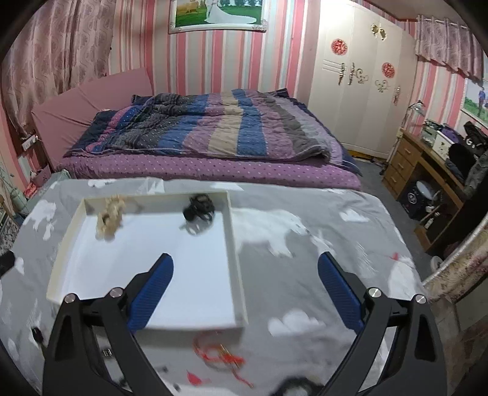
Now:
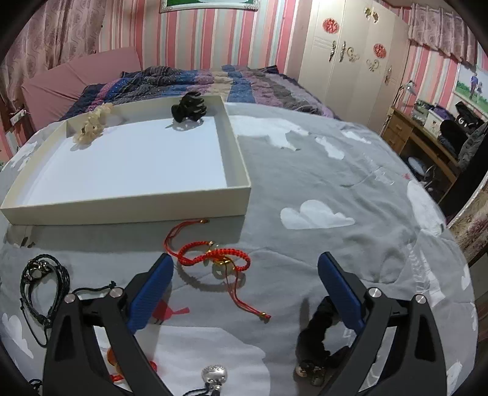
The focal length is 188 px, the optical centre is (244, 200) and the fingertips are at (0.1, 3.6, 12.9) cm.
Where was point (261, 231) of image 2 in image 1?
[255, 338]
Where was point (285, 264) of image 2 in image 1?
[268, 359]
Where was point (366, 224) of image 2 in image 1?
[333, 324]
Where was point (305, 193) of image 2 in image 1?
[292, 304]
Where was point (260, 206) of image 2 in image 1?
[257, 318]
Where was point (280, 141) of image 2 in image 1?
[279, 246]
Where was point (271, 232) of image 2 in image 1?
[262, 338]
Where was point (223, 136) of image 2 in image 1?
[230, 253]
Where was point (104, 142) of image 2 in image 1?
[125, 238]
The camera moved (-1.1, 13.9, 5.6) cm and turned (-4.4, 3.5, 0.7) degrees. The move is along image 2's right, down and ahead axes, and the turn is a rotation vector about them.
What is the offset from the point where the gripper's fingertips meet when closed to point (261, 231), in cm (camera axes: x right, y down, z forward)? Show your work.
Same point in image 1: (255, 338)
Lens distortion: too large to triangulate
Depth ~ 15.5 cm
Right of the camera = (x - centre x) * depth / focal length = (261 - 244) * 15.5 / 188 = 1.4 cm
Down from the camera = (y - centre y) * depth / focal length = (231 - 200) * 15.5 / 188 = 2.6 cm
Offset = (right, down, depth) - fingertips = (1.4, 2.6, 15.5) - (0.1, 3.6, 12.9) = (1.3, -1.0, 2.6) cm
Between the fingers? no
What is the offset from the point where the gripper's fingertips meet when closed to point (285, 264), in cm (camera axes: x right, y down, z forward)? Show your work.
Same point in image 1: (268, 359)
Lens distortion: too large to triangulate
Depth ~ 13.7 cm
Right of the camera ~ 3.2 cm
Down from the camera ~ 4.9 cm
Offset = (right, down, depth) - fingertips = (3.2, 4.9, 13.7) - (0.1, 3.6, 12.9) = (3.1, 1.3, 0.8) cm
Between the fingers? maybe
